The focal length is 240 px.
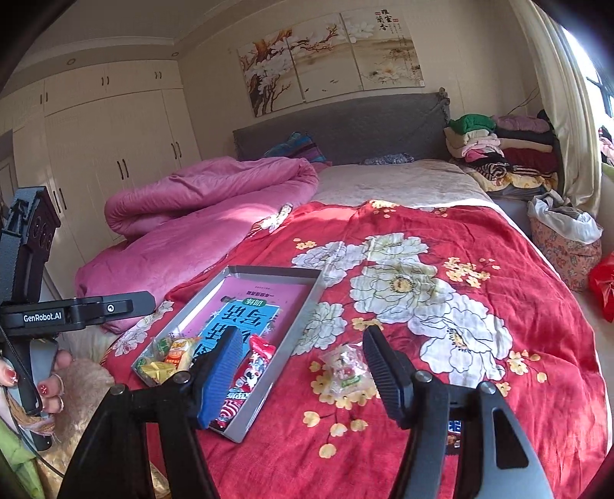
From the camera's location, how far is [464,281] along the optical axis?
0.32m

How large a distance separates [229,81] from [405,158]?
7.139ft

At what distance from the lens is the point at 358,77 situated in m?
1.62

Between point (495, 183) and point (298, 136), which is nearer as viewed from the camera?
point (495, 183)

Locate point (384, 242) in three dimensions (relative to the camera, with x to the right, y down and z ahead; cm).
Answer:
(17.7, -5.7, 50.0)

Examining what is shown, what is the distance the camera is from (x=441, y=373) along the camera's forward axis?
21.2cm

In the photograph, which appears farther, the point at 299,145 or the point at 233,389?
the point at 299,145

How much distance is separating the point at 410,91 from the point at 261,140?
1.56 metres

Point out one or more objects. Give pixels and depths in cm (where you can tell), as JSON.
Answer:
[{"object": "cloth basket", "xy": [564, 250]}, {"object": "rolled pink quilt", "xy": [200, 215], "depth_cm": 75.3}, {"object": "clear candy packet", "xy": [344, 367]}, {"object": "tray", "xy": [238, 426], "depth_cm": 20.3}]

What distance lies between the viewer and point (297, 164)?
3.330ft

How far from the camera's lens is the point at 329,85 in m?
1.76

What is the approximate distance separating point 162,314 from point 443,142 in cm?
214.7

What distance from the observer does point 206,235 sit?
0.61 meters

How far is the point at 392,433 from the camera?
17.5 centimetres

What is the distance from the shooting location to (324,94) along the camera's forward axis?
1.82 metres

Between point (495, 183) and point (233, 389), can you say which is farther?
point (495, 183)

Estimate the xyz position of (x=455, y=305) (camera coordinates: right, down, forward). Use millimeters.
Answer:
(206, 51, 271)

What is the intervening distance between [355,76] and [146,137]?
2.29m
